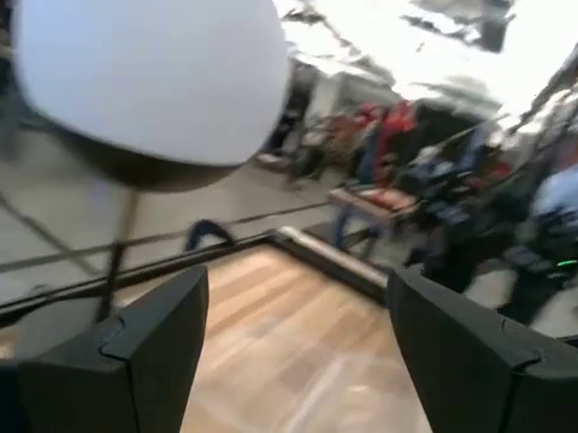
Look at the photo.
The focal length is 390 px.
Is pixel (35, 236) more in the foreground than pixel (335, 81)? Reply YES or NO. YES
Estimate the distance from the camera to pixel (131, 47). I need it in m. Just the number. 0.22
Where along the depth axis is pixel (283, 141), counting from the camera (m)? Just the number. 5.01
Which one is less deep in the scene, pixel (329, 328) or pixel (236, 207)? pixel (329, 328)
How far is pixel (283, 141) from pixel (236, 207) (m)? Just the number. 1.65
